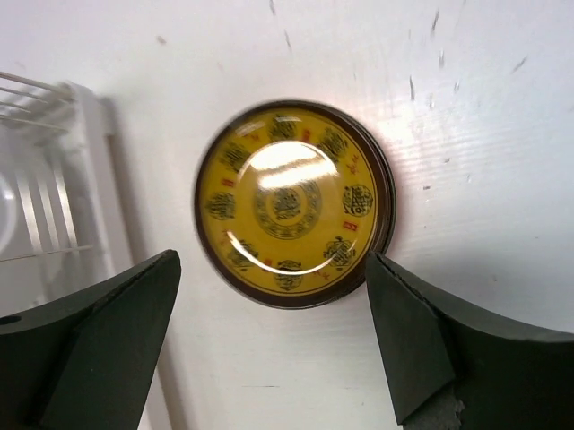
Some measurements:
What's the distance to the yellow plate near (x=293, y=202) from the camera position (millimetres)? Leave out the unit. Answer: 265
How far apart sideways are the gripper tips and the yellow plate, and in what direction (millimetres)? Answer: 10 to the right
